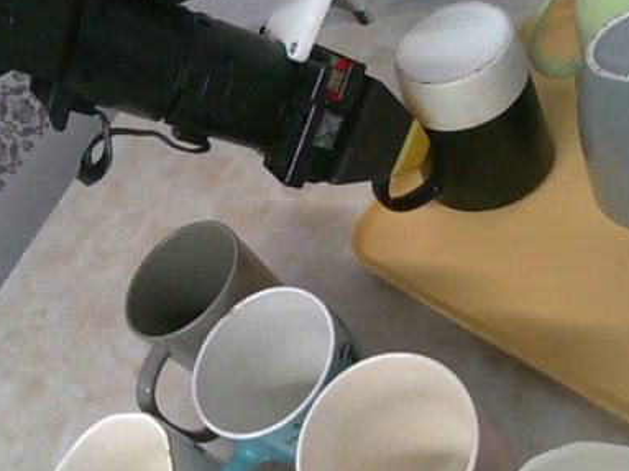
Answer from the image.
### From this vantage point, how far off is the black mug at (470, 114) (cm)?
The depth of the black mug at (470, 114) is 36.2 centimetres.

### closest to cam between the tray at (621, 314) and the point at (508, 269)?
In this photo, of the tray at (621, 314) and the point at (508, 269), the one closer to the camera is the tray at (621, 314).

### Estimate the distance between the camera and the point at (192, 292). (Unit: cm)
From the lens, the point at (192, 292) is about 40.9 centimetres away.

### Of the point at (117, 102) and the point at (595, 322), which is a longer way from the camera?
Of the point at (117, 102) and the point at (595, 322), the more distant from the viewpoint is the point at (595, 322).

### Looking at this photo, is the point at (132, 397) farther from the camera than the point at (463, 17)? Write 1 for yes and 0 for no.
1

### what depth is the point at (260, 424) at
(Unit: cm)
In this image, the depth of the point at (260, 424) is roughly 34.3 centimetres.

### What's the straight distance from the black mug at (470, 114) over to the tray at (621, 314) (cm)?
The straight-line distance between the black mug at (470, 114) and the tray at (621, 314) is 13.7 centimetres.

